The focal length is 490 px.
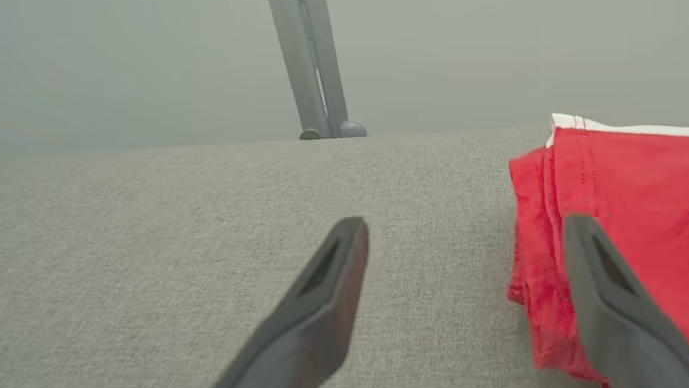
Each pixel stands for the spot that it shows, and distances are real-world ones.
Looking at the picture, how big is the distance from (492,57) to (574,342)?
57.2 cm

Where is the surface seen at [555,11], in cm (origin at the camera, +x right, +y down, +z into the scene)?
(27.6, -24.1, 60.7)

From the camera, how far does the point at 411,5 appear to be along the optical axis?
0.650m

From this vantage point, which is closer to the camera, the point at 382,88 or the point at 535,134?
the point at 535,134

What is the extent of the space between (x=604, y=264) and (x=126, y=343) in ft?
0.805

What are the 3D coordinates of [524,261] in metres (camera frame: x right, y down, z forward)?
(0.072, 0.028, 0.189)

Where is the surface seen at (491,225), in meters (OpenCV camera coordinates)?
(0.089, 0.020, 0.288)

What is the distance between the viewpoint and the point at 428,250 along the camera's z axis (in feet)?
0.915

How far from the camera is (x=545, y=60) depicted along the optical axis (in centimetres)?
64.4

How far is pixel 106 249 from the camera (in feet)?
1.119

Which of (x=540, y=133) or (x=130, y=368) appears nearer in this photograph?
(x=130, y=368)

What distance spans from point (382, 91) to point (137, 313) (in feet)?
1.716

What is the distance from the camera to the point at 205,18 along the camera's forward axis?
71.1cm

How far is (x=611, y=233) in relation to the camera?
179mm

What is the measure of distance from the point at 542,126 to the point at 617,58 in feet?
1.012

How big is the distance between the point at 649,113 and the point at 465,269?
0.558 m

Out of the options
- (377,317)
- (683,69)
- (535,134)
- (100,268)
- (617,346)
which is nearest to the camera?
(617,346)

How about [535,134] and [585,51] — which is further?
[585,51]

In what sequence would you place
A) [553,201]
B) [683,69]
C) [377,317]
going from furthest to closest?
1. [683,69]
2. [377,317]
3. [553,201]

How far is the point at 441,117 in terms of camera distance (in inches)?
28.78

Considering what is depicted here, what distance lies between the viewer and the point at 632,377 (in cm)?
6.6

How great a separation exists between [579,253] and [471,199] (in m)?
0.231

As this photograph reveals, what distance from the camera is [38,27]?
77.3 cm
